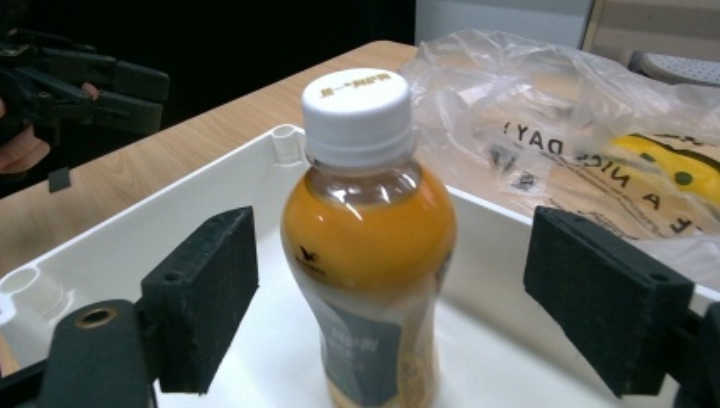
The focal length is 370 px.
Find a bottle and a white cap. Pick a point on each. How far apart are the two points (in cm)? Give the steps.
Bottle: pixel (369, 228), depth ≈ 10.4 cm
White cap: pixel (355, 99), depth ≈ 9.5 cm
Offset in the image plane ≈ 3.4 cm
Depth offset = 10.4 − 9.5 = 0.9 cm
Total distance = √(offset in the image plane² + depth offset²) = √(3.4² + 0.9²) = 3.5 cm
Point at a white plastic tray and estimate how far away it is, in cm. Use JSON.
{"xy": [513, 364], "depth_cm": 19.7}
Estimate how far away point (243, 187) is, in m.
0.263
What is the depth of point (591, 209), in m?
0.284
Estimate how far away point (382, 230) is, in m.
0.104
